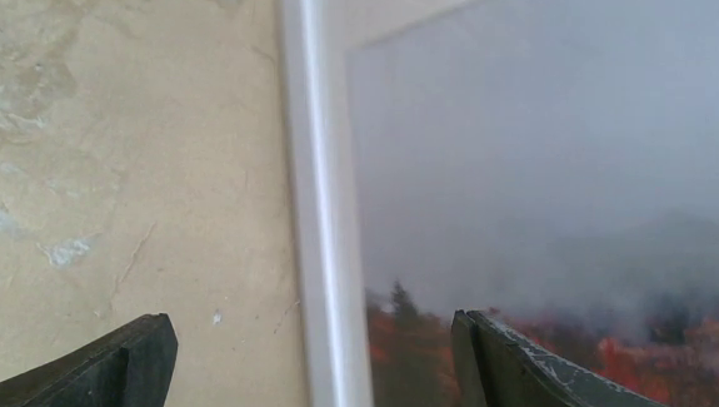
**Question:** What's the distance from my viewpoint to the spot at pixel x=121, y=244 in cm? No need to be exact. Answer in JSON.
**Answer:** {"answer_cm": 27}

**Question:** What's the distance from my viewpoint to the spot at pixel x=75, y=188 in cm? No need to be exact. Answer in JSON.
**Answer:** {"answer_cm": 26}

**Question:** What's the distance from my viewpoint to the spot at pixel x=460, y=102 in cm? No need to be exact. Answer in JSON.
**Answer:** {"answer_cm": 29}

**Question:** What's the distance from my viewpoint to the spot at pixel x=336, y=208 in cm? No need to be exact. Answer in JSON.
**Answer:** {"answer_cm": 33}

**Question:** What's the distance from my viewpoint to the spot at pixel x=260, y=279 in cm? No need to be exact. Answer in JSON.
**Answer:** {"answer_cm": 32}

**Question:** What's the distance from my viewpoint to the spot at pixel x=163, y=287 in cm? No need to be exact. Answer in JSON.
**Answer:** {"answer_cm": 28}

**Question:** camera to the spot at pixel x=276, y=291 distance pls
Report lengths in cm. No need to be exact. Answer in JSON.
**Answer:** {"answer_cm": 33}

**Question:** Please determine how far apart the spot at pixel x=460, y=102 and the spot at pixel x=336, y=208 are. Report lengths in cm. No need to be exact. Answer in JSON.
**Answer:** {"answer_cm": 10}

